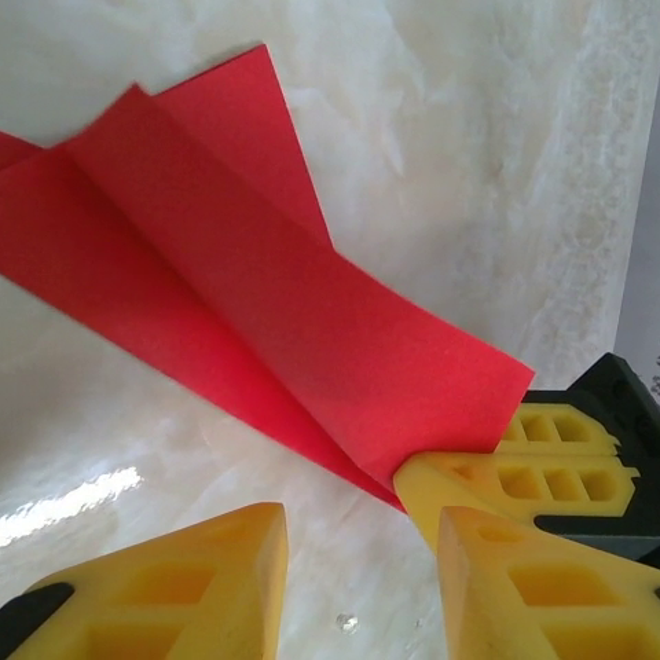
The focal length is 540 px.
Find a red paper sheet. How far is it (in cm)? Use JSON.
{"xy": [388, 377], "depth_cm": 12.6}
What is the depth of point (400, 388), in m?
0.13
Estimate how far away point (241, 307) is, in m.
0.12
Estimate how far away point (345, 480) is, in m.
0.18
